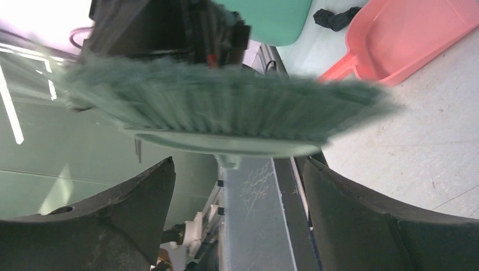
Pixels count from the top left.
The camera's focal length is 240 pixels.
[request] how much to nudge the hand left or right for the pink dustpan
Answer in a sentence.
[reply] The off-center distance of the pink dustpan from the gripper centerline is 20.8 centimeters to the right.
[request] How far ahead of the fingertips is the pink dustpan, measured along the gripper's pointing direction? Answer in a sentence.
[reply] The axial distance from the jaws to the pink dustpan is 21.5 centimeters.
